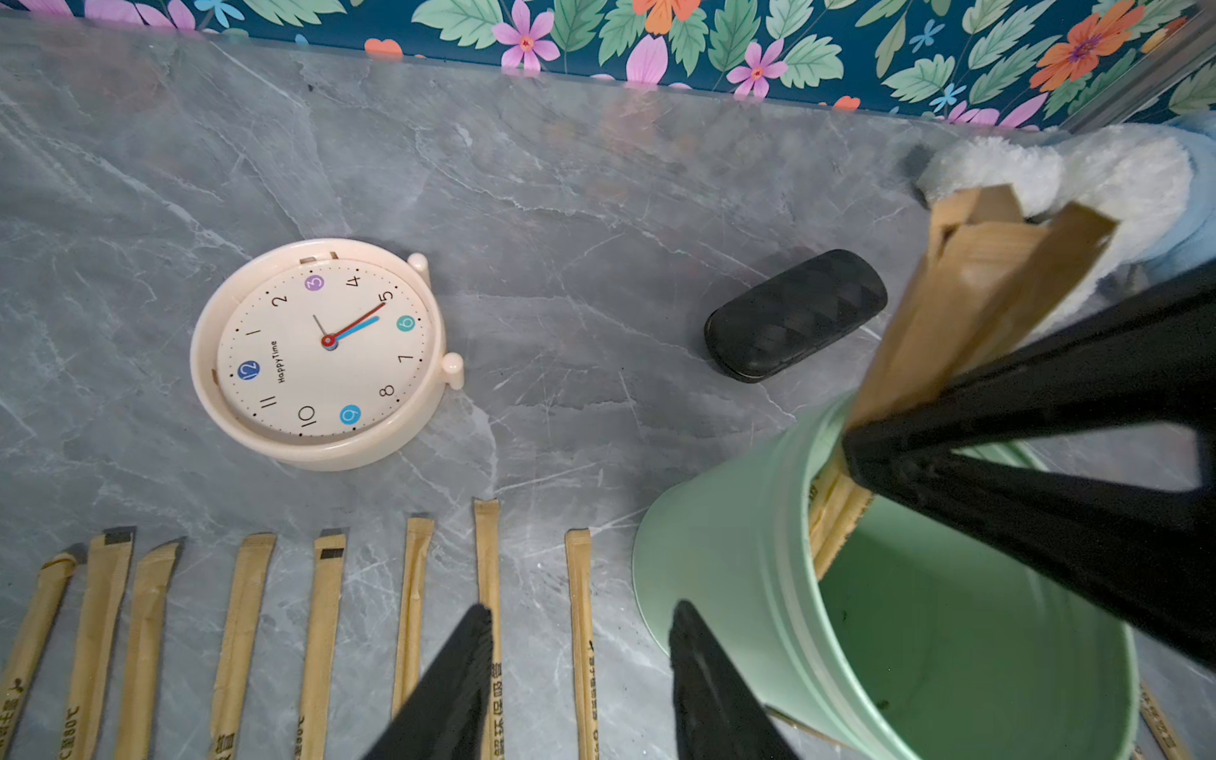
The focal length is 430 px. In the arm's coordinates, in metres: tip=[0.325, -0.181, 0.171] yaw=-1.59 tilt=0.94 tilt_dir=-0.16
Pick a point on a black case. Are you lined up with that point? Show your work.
Black case: at (821, 299)
Going straight down, the gripper lands at: (532, 613)
Error right in the image: about 0.193 m
Error up in the image: about 0.190 m
Image right, in the arm's axes = (cos(yaw), sin(yaw)) = (cos(-1.59), sin(-1.59)) = (-0.019, -1.000)
Image up, in the arm's axes = (-sin(yaw), cos(yaw)) = (1.000, -0.019)
Move = error right * image right + error up * image up = 0.193 * (-0.019, -1.000) + 0.190 * (1.000, -0.019) = (0.186, -0.197) m
New position = tip + move = (0.325, -0.181) + (0.186, -0.197) = (0.511, -0.378) m
Length of the move = sqrt(0.186^2 + (-0.197)^2) = 0.271 m
Lined up (within 0.02 m)? 0.271 >= 0.02, so no
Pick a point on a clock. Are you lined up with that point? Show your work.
Clock: at (323, 365)
Going straight down, the gripper lands at: (532, 613)
Error right in the image: about -0.123 m
Error up in the image: about 0.115 m
Image right, in the arm's axes = (cos(yaw), sin(yaw)) = (cos(-1.59), sin(-1.59)) = (-0.019, -1.000)
Image up, in the arm's axes = (-sin(yaw), cos(yaw)) = (1.000, -0.019)
Move = error right * image right + error up * image up = -0.123 * (-0.019, -1.000) + 0.115 * (1.000, -0.019) = (0.117, 0.121) m
New position = tip + move = (0.325, -0.181) + (0.117, 0.121) = (0.442, -0.060) m
Length of the move = sqrt(0.117^2 + 0.121^2) = 0.168 m
Lined up (within 0.02 m)? 0.168 >= 0.02, so no
